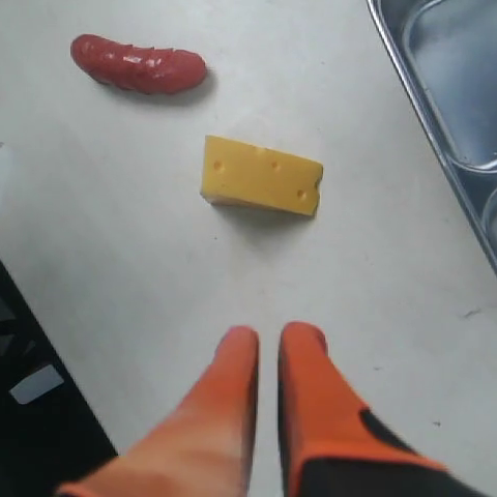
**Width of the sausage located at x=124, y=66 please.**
2.6 cm or so.

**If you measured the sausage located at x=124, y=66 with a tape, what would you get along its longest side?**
9.4 cm.

